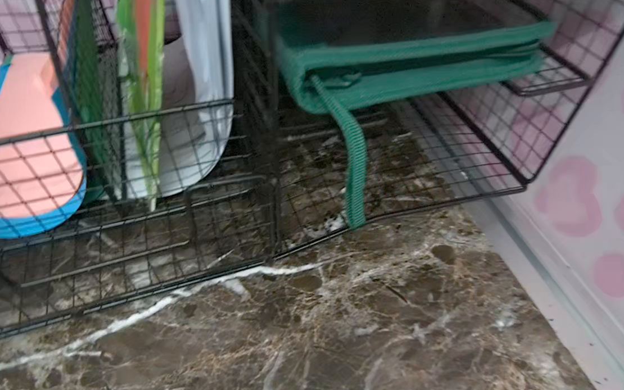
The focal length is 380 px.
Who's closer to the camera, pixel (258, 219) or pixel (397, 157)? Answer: pixel (258, 219)
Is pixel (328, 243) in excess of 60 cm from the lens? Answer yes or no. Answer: No
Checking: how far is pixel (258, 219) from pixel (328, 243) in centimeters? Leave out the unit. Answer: 5.4
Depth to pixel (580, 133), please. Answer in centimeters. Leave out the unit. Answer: 29.1
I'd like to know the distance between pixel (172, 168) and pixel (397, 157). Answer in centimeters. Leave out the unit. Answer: 18.1
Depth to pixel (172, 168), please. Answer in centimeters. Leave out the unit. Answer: 26.5
